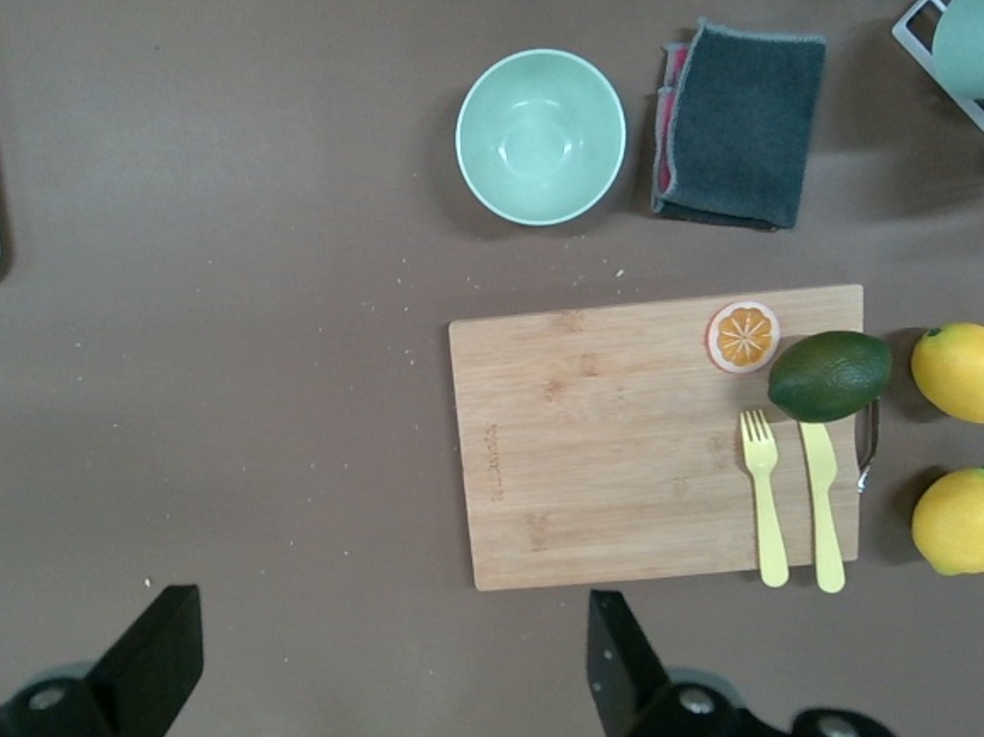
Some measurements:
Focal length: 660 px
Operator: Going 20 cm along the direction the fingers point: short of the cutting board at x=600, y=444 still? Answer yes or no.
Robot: Yes
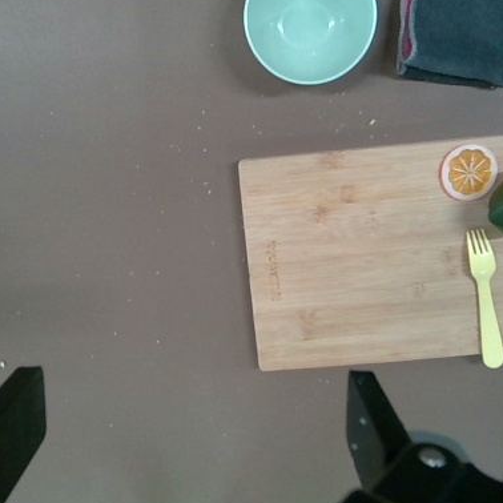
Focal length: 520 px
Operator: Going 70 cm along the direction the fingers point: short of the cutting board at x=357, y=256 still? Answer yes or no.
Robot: No
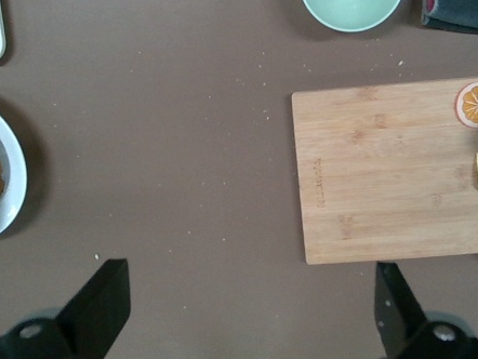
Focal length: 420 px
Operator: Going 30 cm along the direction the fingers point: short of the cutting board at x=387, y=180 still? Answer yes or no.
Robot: Yes
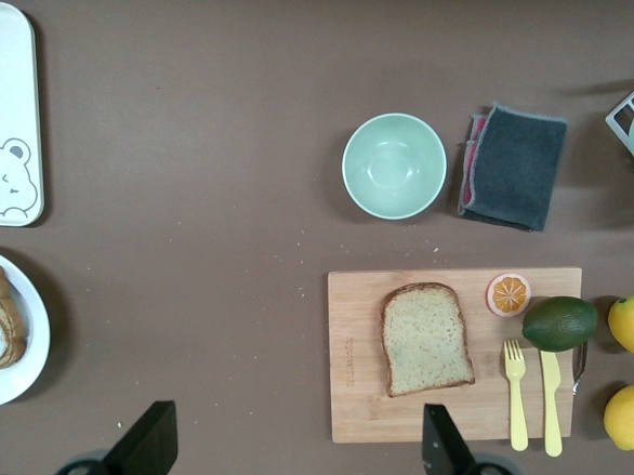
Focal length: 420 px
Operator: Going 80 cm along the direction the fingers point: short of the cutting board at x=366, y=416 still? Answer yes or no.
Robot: No
